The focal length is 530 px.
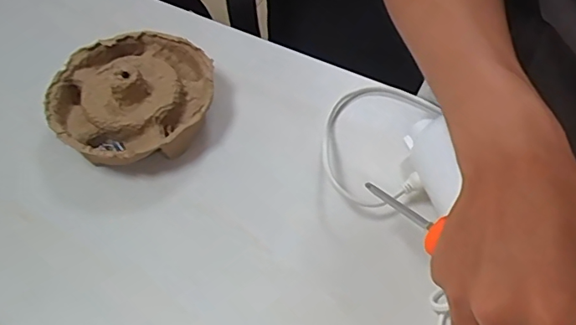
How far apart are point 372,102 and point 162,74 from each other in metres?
0.219

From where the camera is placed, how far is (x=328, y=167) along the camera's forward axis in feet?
1.681

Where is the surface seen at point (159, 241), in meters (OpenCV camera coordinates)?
(-0.113, 0.070, 0.462)

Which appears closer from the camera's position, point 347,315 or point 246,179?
point 347,315

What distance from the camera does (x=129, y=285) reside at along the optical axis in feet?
1.454

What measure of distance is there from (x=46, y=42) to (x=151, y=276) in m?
0.459

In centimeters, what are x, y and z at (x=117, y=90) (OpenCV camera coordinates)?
(-16.2, -6.9, 50.1)

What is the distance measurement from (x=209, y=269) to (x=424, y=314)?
0.182 metres

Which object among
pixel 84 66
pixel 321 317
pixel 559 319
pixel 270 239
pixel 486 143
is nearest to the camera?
pixel 559 319

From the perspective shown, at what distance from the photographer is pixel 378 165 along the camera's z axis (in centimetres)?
50.8

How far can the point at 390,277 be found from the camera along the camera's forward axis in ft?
1.458

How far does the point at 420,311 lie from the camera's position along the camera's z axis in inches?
16.64

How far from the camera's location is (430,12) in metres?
0.323

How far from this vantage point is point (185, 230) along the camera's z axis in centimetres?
47.2

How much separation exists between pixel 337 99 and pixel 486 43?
0.262 m

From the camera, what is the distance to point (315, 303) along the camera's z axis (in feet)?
1.433

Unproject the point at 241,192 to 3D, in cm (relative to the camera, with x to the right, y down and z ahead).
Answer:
(-4.4, 2.8, 50.0)

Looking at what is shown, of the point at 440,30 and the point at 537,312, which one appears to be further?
the point at 440,30

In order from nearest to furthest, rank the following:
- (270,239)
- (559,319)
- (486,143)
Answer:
1. (559,319)
2. (486,143)
3. (270,239)

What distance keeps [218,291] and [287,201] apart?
4.25 inches

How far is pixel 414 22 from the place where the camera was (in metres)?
0.330

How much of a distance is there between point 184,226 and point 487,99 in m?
0.289

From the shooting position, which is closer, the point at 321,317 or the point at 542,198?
the point at 542,198
